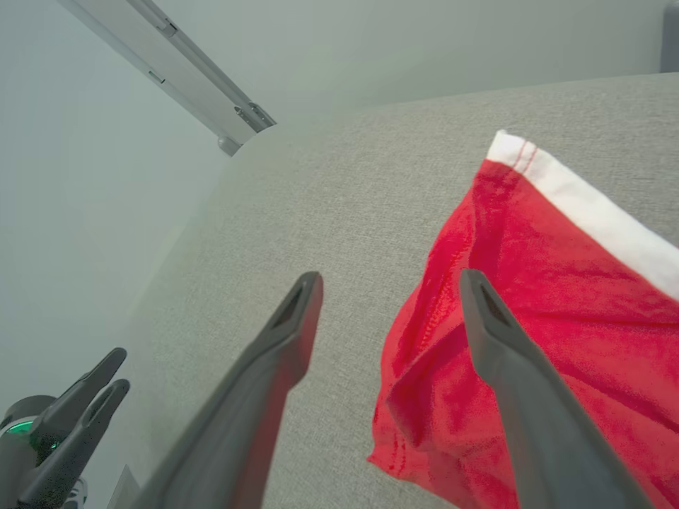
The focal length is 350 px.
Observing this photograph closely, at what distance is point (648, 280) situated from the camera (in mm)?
159

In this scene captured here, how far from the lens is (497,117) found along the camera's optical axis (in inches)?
11.04

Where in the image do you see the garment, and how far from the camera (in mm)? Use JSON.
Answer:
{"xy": [596, 340], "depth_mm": 166}

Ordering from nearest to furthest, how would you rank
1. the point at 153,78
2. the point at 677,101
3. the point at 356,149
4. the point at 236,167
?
the point at 677,101, the point at 356,149, the point at 236,167, the point at 153,78

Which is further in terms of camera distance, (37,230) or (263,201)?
(37,230)

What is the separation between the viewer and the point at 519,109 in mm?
271

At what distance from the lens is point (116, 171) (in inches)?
30.86

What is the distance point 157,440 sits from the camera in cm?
34.1

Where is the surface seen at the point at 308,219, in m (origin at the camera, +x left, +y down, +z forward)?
(0.031, -0.035, 0.359)

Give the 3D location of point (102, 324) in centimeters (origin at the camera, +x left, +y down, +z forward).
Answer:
(47.8, 14.2, 74.8)

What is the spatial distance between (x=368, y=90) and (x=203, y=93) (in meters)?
0.445

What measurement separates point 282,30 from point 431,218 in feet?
2.054

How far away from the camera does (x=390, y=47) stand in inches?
24.18

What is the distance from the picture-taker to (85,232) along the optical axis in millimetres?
747

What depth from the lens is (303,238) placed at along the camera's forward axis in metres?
0.347

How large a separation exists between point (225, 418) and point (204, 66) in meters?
1.016

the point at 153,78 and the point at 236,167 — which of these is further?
the point at 153,78

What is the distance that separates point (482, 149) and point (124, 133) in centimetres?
80.0
